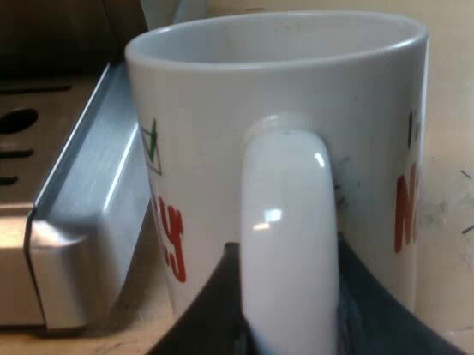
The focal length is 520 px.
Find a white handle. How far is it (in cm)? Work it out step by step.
Location: (288, 228)
Opposite edges: (241, 242), (336, 242)
Apparent size = 336 - 241 = 95 px
True size ≈ 1.7 cm
Distance = focal length · true size / apparent size = 520 · 1.7 / 95 = 9.3 cm
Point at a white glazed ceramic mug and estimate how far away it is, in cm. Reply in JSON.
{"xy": [280, 119], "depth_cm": 11.7}
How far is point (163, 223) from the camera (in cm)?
14.7
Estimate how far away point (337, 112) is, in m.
0.120
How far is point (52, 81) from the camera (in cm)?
26.4
